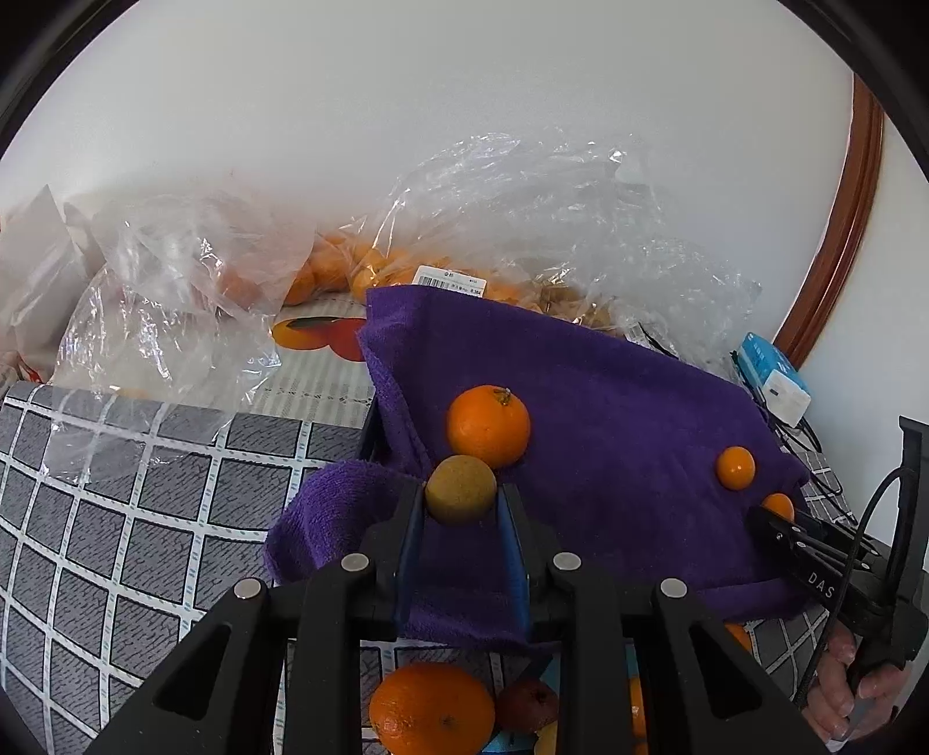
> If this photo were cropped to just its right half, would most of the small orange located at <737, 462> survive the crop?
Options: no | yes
yes
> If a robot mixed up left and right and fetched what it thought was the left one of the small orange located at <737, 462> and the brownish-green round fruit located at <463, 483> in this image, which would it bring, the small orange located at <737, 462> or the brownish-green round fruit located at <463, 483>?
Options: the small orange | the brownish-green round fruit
the small orange
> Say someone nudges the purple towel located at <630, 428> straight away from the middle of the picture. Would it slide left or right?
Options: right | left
right
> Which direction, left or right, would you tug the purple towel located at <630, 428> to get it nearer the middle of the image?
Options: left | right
left
